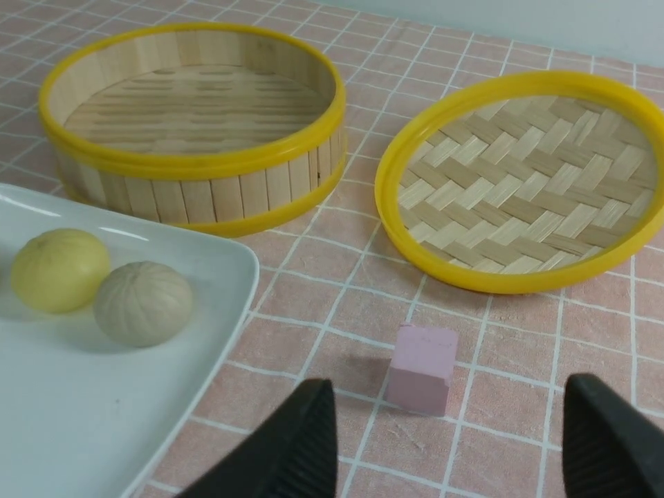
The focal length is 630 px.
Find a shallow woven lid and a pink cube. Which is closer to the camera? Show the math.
Shallow woven lid: pixel (528, 182), depth: about 49.2 cm
Pink cube: pixel (423, 360), depth: about 34.2 cm
Compare the depths: 34.2 < 49.2
Answer: pink cube
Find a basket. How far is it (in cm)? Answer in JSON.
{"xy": [192, 111], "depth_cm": 52.8}
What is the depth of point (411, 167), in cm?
51.6
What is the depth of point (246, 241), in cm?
45.4
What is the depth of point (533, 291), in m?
0.41
